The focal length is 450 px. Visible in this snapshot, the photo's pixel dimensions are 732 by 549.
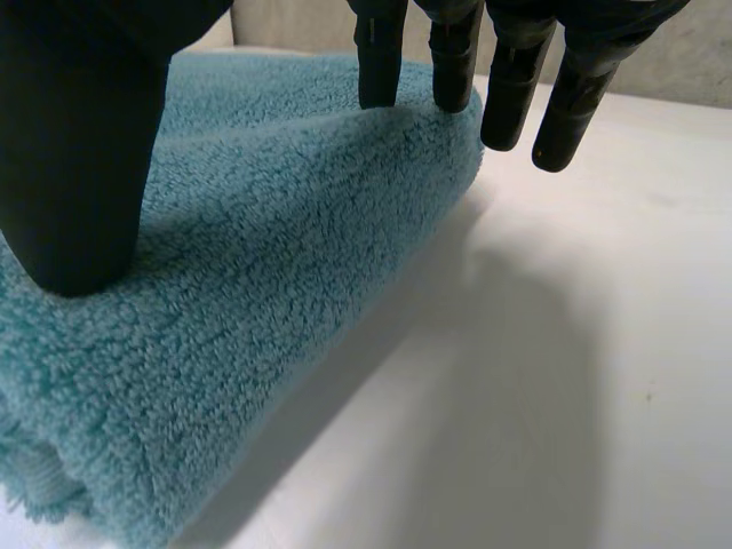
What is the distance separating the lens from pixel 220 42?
831mm

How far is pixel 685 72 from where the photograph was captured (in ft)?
1.65

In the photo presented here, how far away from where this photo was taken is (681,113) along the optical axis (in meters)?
0.48

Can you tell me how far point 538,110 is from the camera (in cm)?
46.8

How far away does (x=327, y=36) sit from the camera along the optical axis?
750 millimetres

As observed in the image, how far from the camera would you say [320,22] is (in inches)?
29.45

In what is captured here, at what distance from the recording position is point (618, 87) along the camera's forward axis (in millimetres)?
544

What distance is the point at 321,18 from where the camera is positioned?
0.74 metres

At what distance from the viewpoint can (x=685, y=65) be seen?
0.50 m
